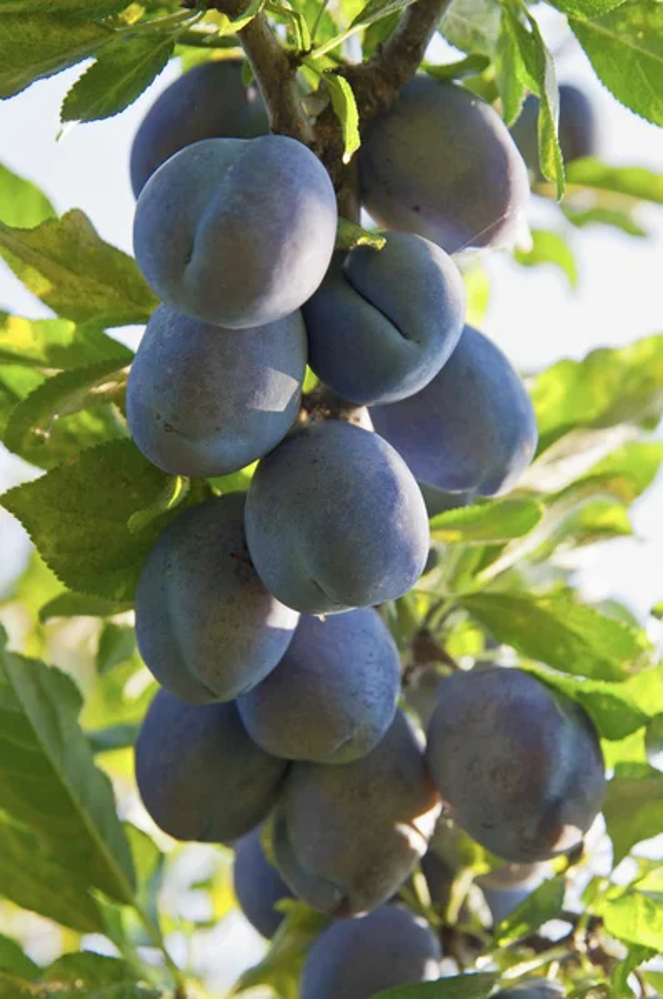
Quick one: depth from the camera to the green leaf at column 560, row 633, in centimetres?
About 50 cm

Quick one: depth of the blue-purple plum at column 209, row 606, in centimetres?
About 43 cm

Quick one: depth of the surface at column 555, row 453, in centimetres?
About 55 cm

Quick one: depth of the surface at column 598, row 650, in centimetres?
About 50 cm

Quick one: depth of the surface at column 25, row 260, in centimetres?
About 46 cm

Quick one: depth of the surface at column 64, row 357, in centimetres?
About 49 cm

